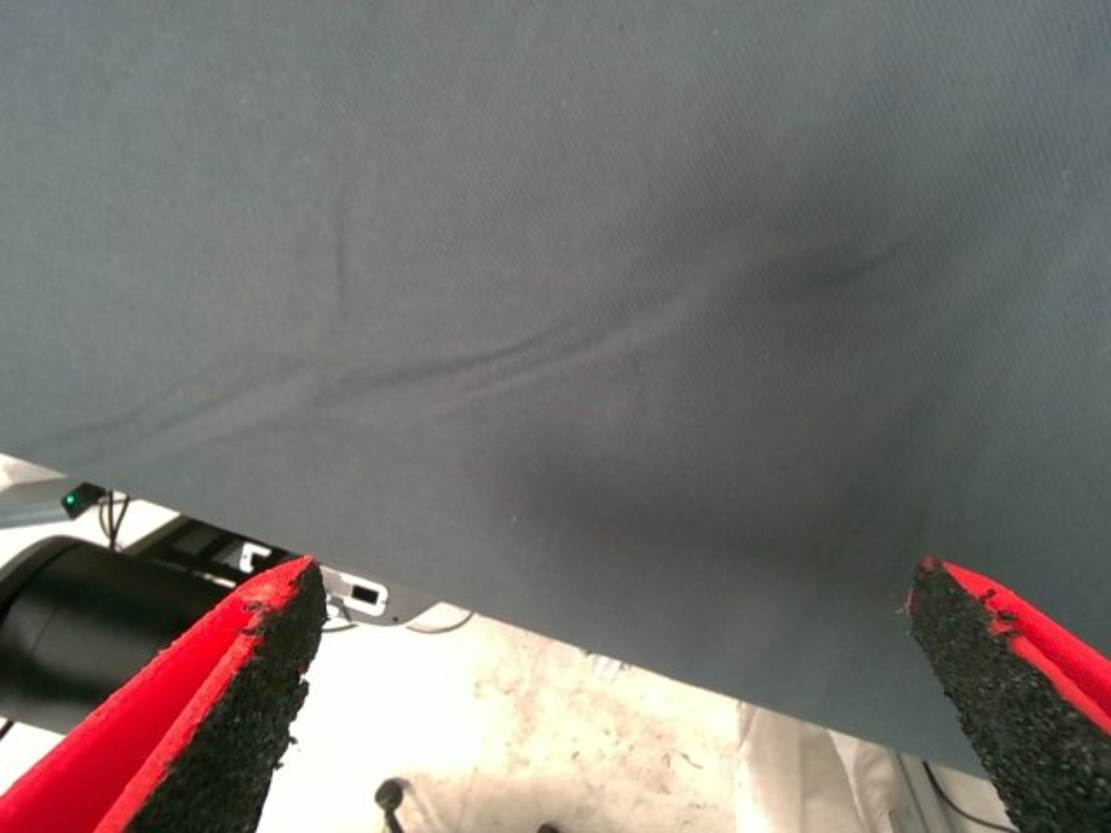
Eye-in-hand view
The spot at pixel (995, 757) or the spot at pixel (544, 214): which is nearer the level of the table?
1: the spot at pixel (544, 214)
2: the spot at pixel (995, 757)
1: the spot at pixel (544, 214)
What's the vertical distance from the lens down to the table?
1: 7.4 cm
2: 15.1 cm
2: 15.1 cm
